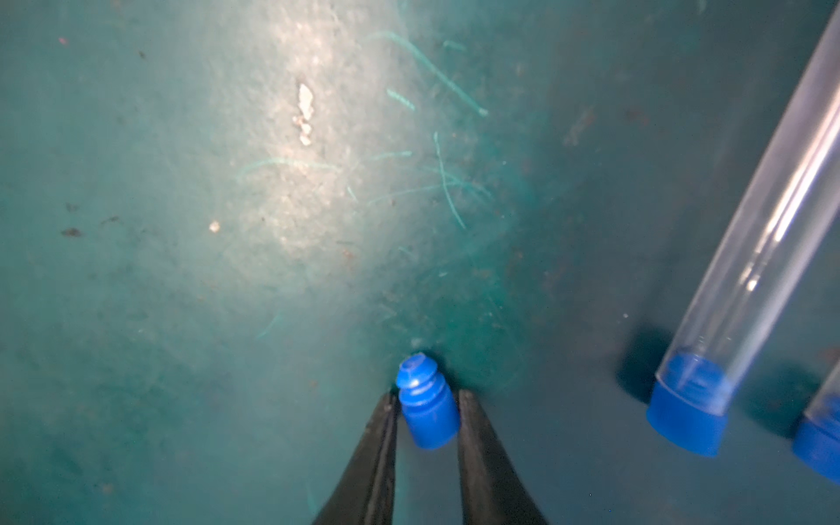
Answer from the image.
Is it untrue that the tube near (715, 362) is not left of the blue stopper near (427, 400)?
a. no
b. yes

a.

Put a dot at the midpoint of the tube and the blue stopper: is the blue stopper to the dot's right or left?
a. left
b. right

a.

